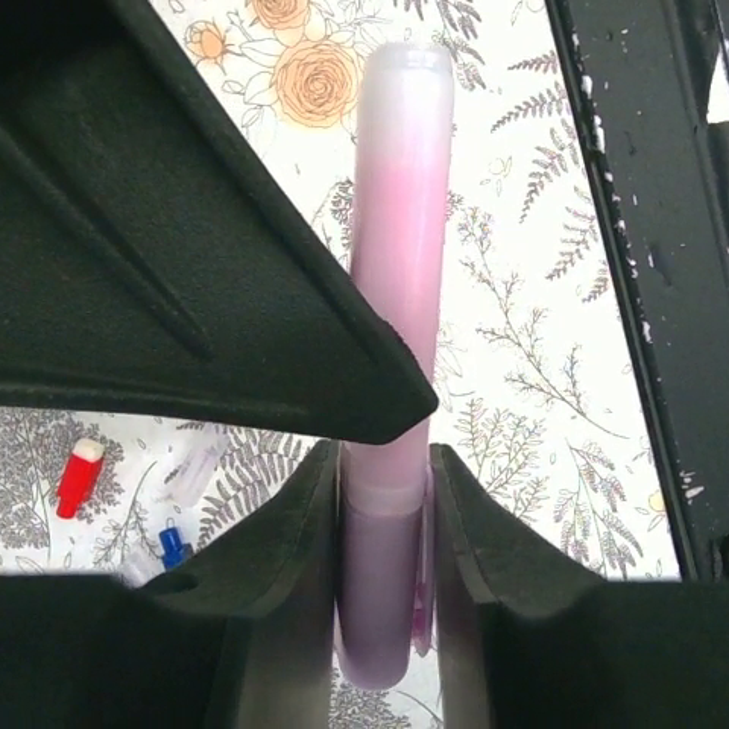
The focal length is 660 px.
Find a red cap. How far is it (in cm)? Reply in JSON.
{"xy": [78, 476], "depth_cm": 31.7}
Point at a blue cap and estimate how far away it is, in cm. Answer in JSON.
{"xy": [172, 544], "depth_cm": 31.9}
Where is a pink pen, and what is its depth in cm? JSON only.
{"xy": [401, 228], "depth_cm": 11.5}
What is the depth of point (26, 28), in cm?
7.5
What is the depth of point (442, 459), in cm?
12.8
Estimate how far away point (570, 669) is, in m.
0.044
